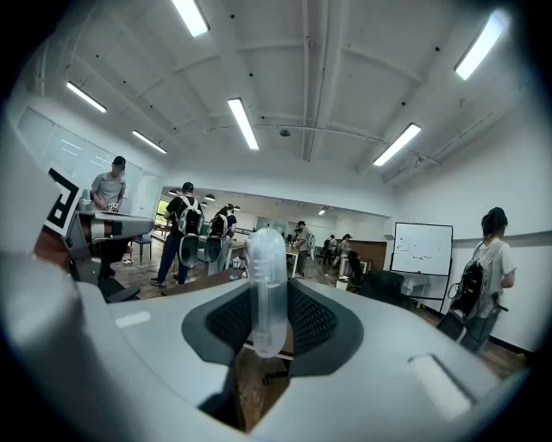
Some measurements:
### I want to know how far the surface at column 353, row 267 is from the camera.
about 2.57m

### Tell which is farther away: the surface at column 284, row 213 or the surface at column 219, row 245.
the surface at column 284, row 213

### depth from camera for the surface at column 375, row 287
about 0.83m

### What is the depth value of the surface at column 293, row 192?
about 3.39m

